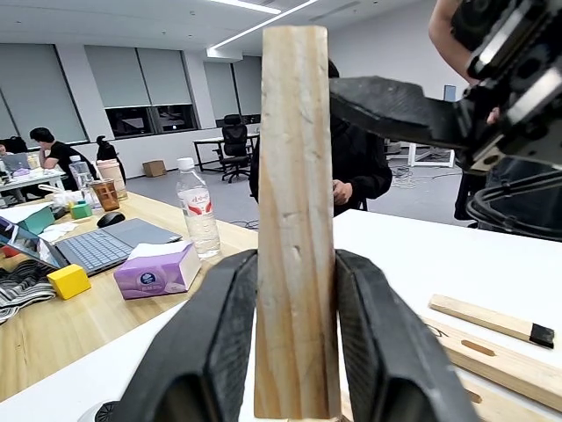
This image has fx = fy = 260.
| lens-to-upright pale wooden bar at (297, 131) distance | 9.5 cm |
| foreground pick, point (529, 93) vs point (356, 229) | point (529, 93) |
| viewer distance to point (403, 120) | 11.2 cm |
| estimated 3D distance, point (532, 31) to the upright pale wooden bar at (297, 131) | 9.7 cm |
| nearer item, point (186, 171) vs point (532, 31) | point (532, 31) |
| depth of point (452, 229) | 58.4 cm |
